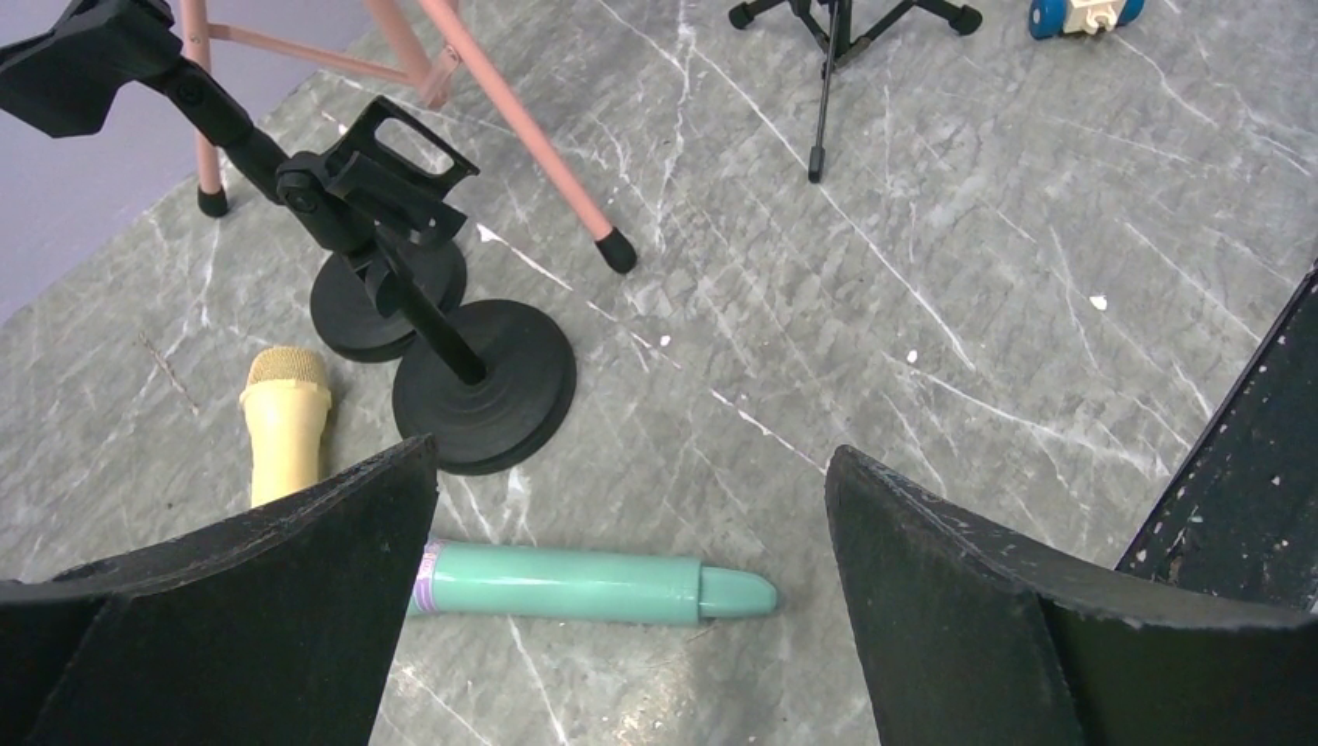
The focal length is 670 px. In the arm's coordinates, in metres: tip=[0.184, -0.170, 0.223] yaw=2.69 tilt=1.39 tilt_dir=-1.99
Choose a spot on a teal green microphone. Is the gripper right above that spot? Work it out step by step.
Teal green microphone: pixel (477, 578)
Where the gripper would land: (716, 606)
Error right in the image ≈ -0.117 m
Error up in the image ≈ 0.013 m
Image right, in the arm's axes = (cos(yaw), sin(yaw)) = (cos(2.69), sin(2.69)) = (-0.900, 0.436)
Image up, in the arm's axes = (-sin(yaw), cos(yaw)) = (-0.436, -0.900)
Move = error right * image right + error up * image up = -0.117 * (-0.900, 0.436) + 0.013 * (-0.436, -0.900) = (0.100, -0.063) m
Target = tip + move = (0.184, -0.170) + (0.100, -0.063) = (0.284, -0.233) m
Length of the move = sqrt(0.100^2 + (-0.063)^2) = 0.118 m
Lined up (within 0.02 m)? 0.118 >= 0.02, so no
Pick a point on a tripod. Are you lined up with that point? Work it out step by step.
Tripod: pixel (840, 53)
Where the gripper would land: (716, 606)
Error right in the image ≈ 0.100 m
Error up in the image ≈ 0.367 m
Image right, in the arm's axes = (cos(yaw), sin(yaw)) = (cos(2.69), sin(2.69)) = (-0.900, 0.436)
Image up, in the arm's axes = (-sin(yaw), cos(yaw)) = (-0.436, -0.900)
Move = error right * image right + error up * image up = 0.100 * (-0.900, 0.436) + 0.367 * (-0.436, -0.900) = (-0.250, -0.287) m
Target = tip + move = (0.184, -0.170) + (-0.250, -0.287) = (-0.066, -0.457) m
Length of the move = sqrt((-0.250)^2 + (-0.287)^2) = 0.381 m
Lined up (within 0.02 m)? 0.381 >= 0.02, so no
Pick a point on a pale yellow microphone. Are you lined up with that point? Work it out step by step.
Pale yellow microphone: pixel (286, 395)
Where the gripper would land: (716, 606)
Error right in the image ≈ -0.247 m
Error up in the image ≈ 0.120 m
Image right, in the arm's axes = (cos(yaw), sin(yaw)) = (cos(2.69), sin(2.69)) = (-0.900, 0.436)
Image up, in the arm's axes = (-sin(yaw), cos(yaw)) = (-0.436, -0.900)
Move = error right * image right + error up * image up = -0.247 * (-0.900, 0.436) + 0.120 * (-0.436, -0.900) = (0.170, -0.216) m
Target = tip + move = (0.184, -0.170) + (0.170, -0.216) = (0.354, -0.386) m
Length of the move = sqrt(0.170^2 + (-0.216)^2) = 0.275 m
Lined up (within 0.02 m)? 0.275 >= 0.02, so no
